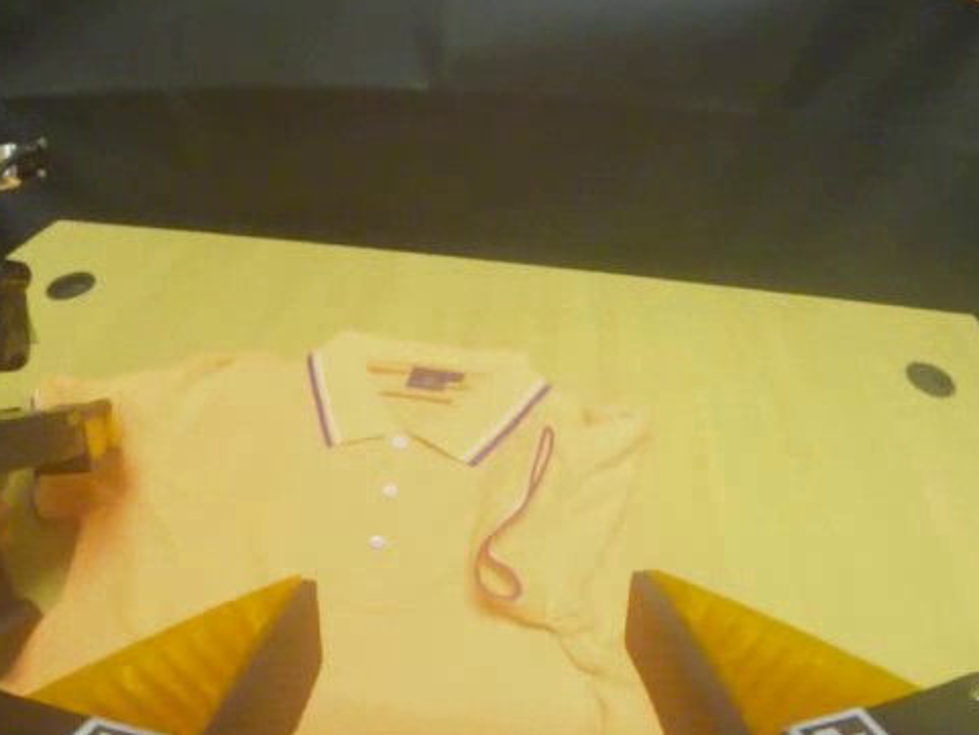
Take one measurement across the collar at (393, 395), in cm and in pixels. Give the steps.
True span ≈ 15.5 cm
Edges: (309, 385), (525, 411)
Apparent span = √((525 − 309)² + (411 − 385)²) = 218 px
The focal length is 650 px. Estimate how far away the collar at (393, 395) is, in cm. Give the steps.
Distance from the camera = focal length × true span / apparent span = 650 × 15.5 / 218 = 46.2 cm
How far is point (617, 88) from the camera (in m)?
0.570
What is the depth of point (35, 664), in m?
0.234
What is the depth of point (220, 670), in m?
0.098
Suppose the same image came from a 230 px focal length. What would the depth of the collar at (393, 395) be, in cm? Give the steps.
Distance from the camera = focal length × true span / apparent span = 230 × 15.5 / 218 = 16.4 cm
